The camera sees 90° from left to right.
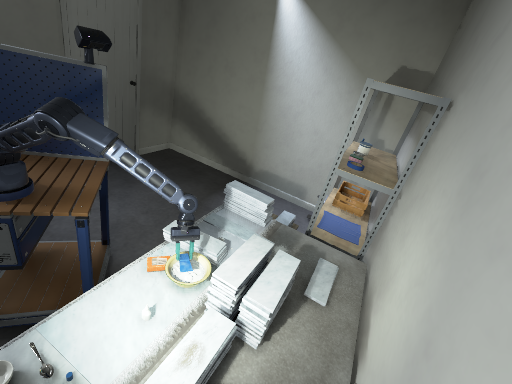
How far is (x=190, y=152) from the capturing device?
4.177m

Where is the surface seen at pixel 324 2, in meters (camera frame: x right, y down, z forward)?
(0.729, -2.018, 2.722)

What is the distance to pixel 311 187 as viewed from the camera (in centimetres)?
345.1

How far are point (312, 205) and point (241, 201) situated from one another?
6.939ft

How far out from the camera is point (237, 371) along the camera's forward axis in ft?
2.711

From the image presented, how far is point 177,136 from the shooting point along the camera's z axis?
4210mm

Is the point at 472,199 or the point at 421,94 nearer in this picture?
the point at 472,199

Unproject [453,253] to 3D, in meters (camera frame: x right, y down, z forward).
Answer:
(0.487, 0.152, 0.631)

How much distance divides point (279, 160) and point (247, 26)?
5.598ft

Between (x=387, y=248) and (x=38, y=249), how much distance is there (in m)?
2.223

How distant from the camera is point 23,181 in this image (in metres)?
1.182

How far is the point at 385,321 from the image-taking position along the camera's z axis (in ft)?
2.866

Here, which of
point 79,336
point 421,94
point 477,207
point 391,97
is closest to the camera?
point 477,207

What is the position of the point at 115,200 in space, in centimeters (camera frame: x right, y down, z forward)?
(-149.8, 9.1, 272.5)

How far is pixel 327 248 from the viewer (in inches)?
60.65

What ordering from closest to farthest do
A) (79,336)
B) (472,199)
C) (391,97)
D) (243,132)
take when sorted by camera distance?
1. (472,199)
2. (79,336)
3. (391,97)
4. (243,132)

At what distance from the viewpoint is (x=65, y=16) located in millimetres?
2385

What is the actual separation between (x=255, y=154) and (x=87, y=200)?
259.9cm

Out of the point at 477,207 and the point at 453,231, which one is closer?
the point at 477,207

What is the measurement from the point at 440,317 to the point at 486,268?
0.510ft

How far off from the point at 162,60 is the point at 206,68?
60.9 cm

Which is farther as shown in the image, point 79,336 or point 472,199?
point 79,336

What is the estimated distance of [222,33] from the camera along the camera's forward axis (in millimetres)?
3323
